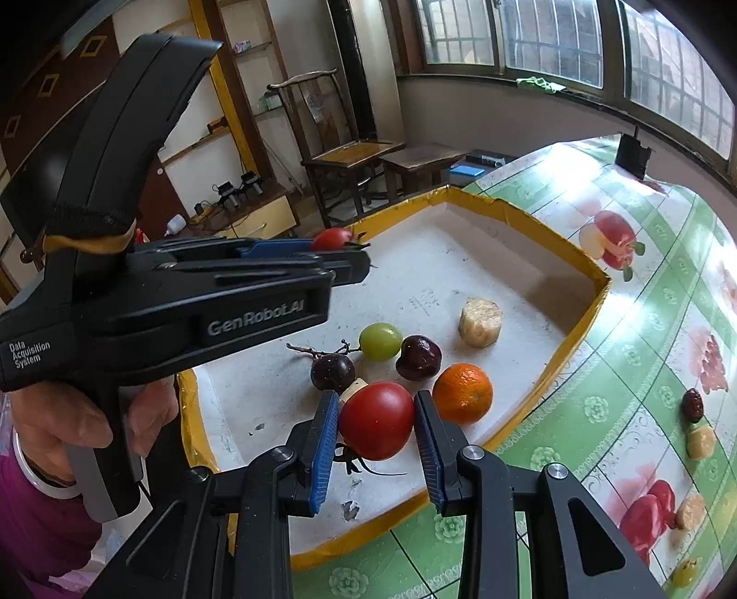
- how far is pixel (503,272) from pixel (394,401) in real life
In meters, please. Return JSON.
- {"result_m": 0.174}
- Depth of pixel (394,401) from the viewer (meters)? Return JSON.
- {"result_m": 0.106}
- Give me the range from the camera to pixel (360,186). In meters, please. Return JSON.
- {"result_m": 1.266}
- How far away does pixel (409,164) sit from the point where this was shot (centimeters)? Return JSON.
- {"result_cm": 108.9}
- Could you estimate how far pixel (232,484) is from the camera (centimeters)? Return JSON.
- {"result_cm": 6.4}
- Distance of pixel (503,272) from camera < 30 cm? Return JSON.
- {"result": true}
